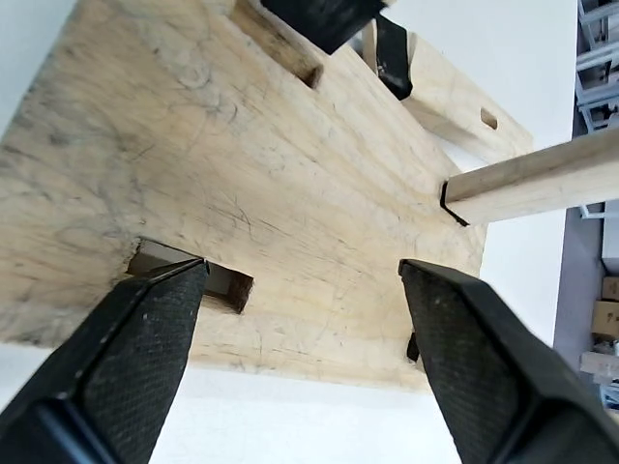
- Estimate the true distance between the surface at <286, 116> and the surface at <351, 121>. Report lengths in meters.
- Just about 0.04 meters.
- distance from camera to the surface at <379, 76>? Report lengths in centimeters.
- Its depth is about 16 centimeters.
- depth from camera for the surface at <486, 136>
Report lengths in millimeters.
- About 217 millimeters from the camera.
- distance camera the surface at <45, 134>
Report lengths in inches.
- About 3 inches from the camera.
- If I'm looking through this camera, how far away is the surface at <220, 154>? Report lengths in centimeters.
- Roughly 10 centimeters from the viewpoint.
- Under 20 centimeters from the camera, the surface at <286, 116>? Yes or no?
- yes
